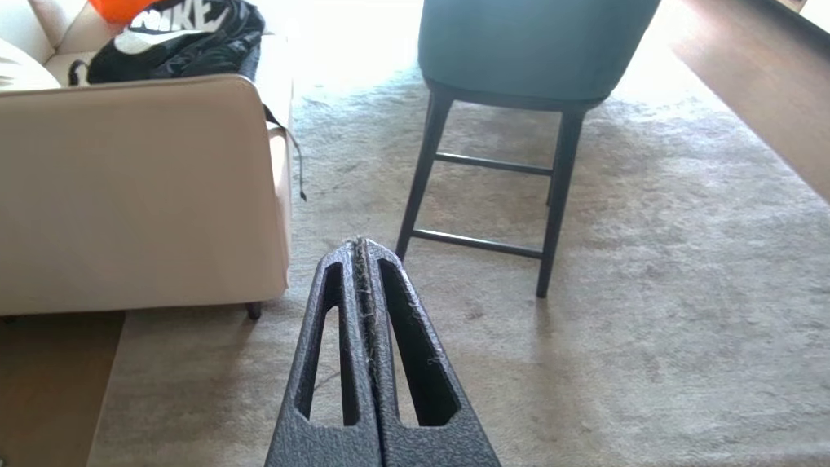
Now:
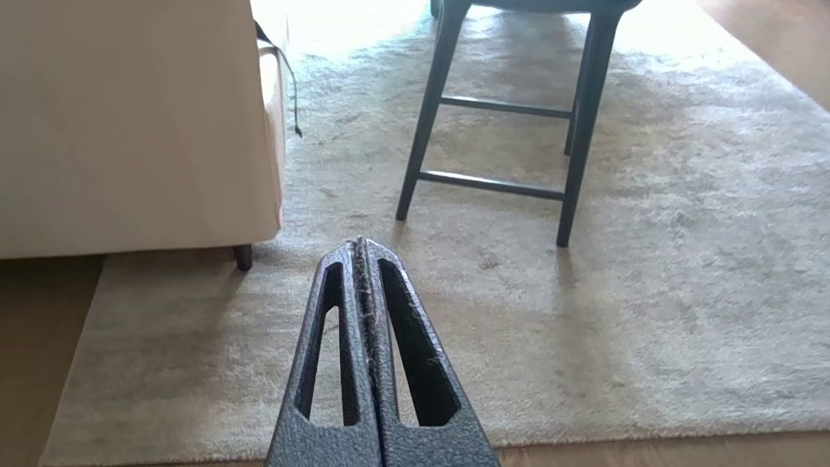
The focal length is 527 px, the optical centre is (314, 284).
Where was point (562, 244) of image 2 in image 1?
[541, 294]
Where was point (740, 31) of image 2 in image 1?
[713, 80]
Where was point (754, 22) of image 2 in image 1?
[727, 71]
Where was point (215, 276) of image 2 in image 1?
[228, 325]
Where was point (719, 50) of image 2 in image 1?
[692, 100]
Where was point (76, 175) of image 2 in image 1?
[109, 249]
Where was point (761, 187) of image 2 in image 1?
[722, 240]
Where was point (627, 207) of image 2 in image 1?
[601, 259]
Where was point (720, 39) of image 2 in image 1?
[694, 88]
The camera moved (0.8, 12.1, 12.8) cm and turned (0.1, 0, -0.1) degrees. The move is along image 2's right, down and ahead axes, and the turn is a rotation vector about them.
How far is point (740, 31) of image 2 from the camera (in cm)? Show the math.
In image 1: (713, 80)
Lens distortion: small
Corrected for the turn = (713, 80) rotated by (-0.1, 0, 0.1) degrees = (713, 82)
Parallax in y = 82 - 31 = 51 px
Pixels from centre = 82 - 284 = -202 px
Depth = (focal length * move down - pixels from centre * move ahead) / parallax = (527 * 12.1 - (-202) * 12.8) / 51 = (6376.7 - (-2585.6)) / 51 = 8962.3 / 51 = 175.7 cm
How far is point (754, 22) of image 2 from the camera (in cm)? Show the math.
In image 1: (727, 71)
Lens distortion: small
Corrected for the turn = (727, 71) rotated by (-0.1, 0, 0.1) degrees = (727, 73)
Parallax in y = 73 - 22 = 51 px
Pixels from centre = 73 - 284 = -211 px
Depth = (focal length * move down - pixels from centre * move ahead) / parallax = (527 * 12.1 - (-211) * 12.8) / 51 = (6376.7 - (-2700.8)) / 51 = 9077.5 / 51 = 178.0 cm
